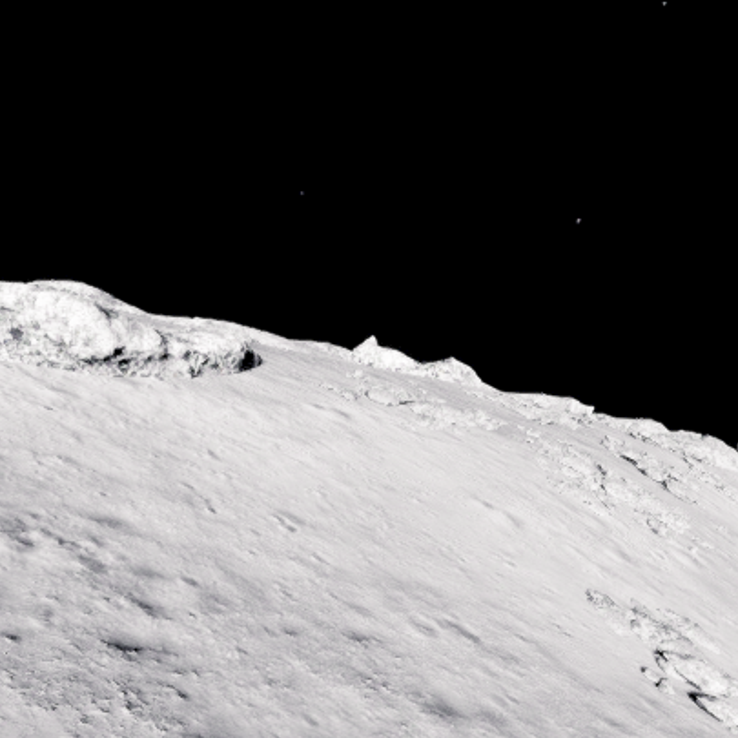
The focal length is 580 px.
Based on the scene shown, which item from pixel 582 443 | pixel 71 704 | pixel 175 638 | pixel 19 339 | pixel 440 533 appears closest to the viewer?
pixel 71 704

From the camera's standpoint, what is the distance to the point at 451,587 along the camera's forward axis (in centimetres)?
1446

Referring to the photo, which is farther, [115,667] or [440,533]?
[440,533]

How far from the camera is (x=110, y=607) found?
375 inches

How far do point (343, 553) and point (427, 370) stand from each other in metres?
30.4

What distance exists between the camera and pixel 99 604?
952cm

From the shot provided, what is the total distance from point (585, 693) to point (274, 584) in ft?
23.2

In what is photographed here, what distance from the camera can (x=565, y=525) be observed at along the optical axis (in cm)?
2130

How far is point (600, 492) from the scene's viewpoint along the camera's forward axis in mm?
25521

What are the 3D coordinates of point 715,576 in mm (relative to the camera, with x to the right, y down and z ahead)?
(14280, 8635, 21588)

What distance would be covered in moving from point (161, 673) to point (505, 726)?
581cm

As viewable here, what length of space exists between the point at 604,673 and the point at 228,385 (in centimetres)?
1800

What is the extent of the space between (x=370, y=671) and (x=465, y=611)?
4194mm

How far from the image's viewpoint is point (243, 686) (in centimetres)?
864

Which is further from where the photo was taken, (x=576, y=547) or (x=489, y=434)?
(x=489, y=434)

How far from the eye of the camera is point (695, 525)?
26752mm

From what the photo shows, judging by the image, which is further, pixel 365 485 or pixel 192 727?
pixel 365 485

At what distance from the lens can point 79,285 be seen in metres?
42.6

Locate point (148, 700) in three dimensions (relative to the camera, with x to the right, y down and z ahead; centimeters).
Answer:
(-280, 436, 773)

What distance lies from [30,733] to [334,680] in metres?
4.32

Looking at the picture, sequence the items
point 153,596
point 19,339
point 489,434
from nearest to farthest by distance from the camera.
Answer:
point 153,596 → point 19,339 → point 489,434

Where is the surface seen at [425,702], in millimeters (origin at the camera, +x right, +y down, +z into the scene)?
(998, 5807, 9586)

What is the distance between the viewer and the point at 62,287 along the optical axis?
42.0 meters
